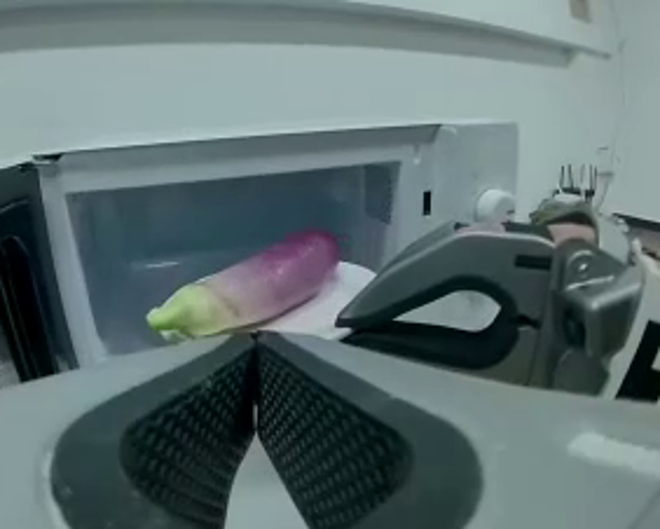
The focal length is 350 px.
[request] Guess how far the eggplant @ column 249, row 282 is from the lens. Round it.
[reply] 0.21m.
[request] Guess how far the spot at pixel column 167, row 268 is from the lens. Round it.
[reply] 0.50m.
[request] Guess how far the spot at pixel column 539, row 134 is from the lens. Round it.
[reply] 2.22m.
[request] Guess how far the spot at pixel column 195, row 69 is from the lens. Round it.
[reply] 1.10m.
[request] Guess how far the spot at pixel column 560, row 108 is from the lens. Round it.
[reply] 2.27m.
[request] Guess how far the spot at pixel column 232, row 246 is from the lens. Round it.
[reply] 0.55m.
